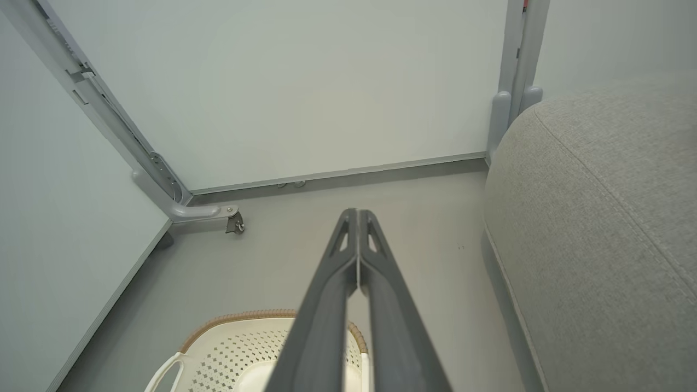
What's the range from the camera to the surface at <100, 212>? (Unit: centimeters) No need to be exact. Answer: The estimated depth of the surface at <100, 212> from the camera is 63 cm.
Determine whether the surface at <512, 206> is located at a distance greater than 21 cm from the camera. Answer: yes
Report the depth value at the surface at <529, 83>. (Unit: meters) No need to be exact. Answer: From where the picture was taken, the surface at <529, 83> is about 0.62 m away.
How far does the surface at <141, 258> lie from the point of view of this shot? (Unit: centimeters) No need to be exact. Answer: Relative to the camera, the surface at <141, 258> sits at a depth of 71 cm.
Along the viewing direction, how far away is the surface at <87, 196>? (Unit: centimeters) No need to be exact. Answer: The surface at <87, 196> sits 60 cm from the camera.
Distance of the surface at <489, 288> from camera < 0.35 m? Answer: no
